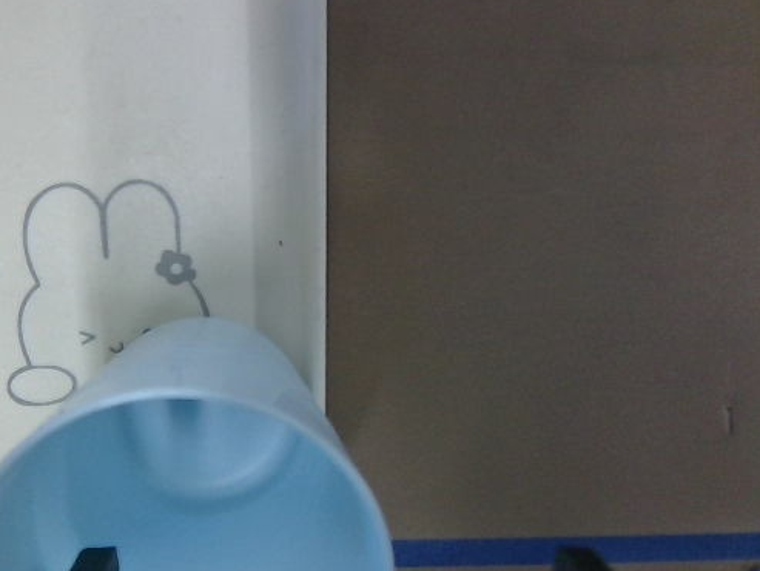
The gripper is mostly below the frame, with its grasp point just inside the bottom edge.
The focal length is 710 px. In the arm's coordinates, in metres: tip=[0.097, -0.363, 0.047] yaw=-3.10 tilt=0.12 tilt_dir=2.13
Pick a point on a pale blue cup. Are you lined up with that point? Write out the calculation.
Pale blue cup: at (176, 550)
Spot straight below the gripper: (343, 562)
Offset right in the image ≈ -0.040 m
Offset up in the image ≈ -0.010 m
Image right, in the arm's axes = (cos(yaw), sin(yaw)) = (cos(-3.10), sin(-3.10)) = (-0.999, -0.042)
Image up, in the arm's axes = (-sin(yaw), cos(yaw)) = (0.042, -0.999)
Move = offset right · image right + offset up · image up = -0.040 · (-0.999, -0.042) + (-0.010) · (0.042, -0.999) = (0.040, 0.012) m
Target = tip + move = (0.097, -0.363) + (0.040, 0.012) = (0.137, -0.351) m
Distance to move = √(0.040² + 0.012²) = 0.042 m
Lined up (within 0.02 m)? 0.042 ≥ 0.02, so no
